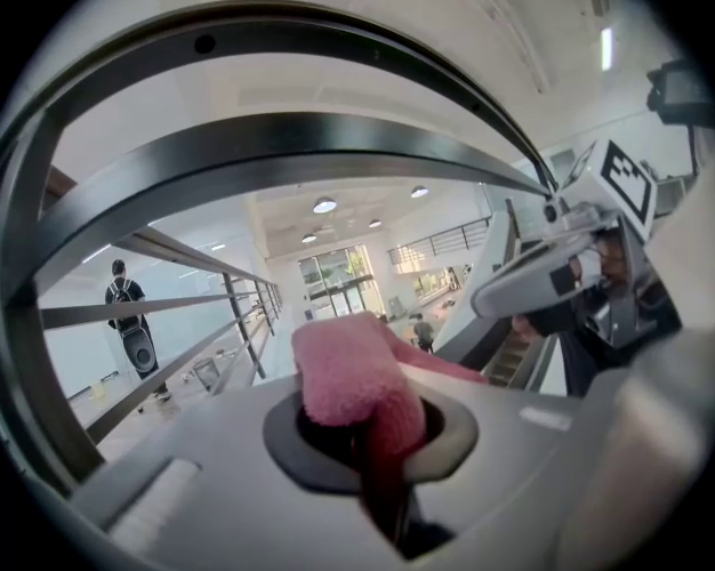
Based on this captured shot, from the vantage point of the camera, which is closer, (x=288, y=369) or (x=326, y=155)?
(x=326, y=155)

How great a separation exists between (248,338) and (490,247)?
13.611ft

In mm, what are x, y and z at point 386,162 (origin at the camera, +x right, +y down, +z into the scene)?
(19, -80, 97)

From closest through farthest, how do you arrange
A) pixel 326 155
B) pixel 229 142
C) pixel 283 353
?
pixel 229 142 < pixel 326 155 < pixel 283 353

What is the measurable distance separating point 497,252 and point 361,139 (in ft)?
13.401

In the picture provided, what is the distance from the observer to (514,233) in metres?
3.447

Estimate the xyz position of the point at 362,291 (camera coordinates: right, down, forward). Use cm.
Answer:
(22.2, 27.2, 738.6)

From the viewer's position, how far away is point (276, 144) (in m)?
0.062

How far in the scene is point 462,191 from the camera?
4.746m

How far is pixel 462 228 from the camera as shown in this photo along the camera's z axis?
4.869 m

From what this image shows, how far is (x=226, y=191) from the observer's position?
0.231 ft

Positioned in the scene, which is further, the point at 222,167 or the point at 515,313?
the point at 515,313

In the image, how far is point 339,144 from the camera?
0.074 meters

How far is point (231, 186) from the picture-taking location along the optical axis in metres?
0.069

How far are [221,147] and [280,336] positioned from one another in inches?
100.78

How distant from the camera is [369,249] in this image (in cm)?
724.4

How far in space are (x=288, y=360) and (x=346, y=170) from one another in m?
1.634

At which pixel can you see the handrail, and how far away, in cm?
[279, 165], 7.1 cm
